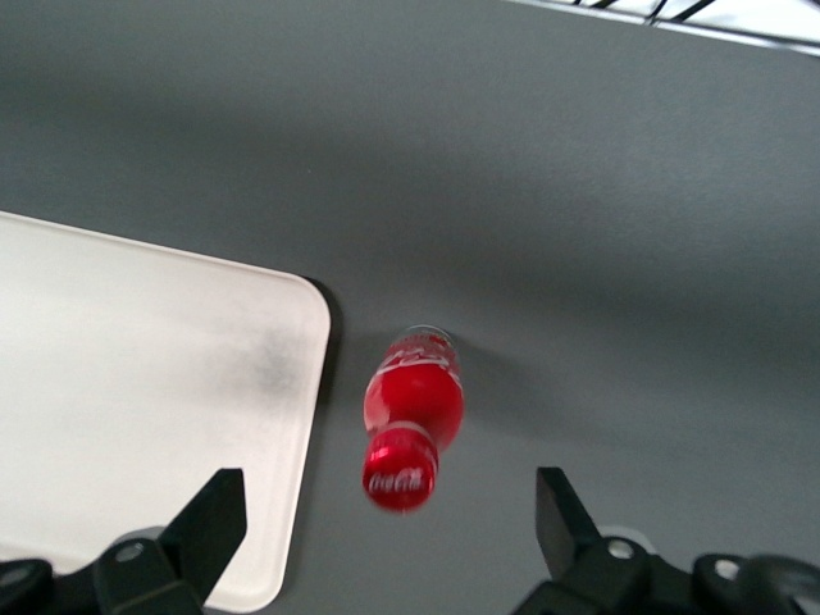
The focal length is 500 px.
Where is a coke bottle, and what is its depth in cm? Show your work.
Position in the image: (414, 397)
Edges: (364, 417), (460, 419)
Span in the image = √((460 − 364)² + (419 − 417)²) = 96 px
Actual span ≈ 4.6 cm
Depth = focal length × actual span ÷ span in the image = 500 × 4.6 ÷ 96 = 24.0 cm
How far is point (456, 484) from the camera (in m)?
0.37
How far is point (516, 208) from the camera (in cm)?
34.2
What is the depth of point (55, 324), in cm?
36.5
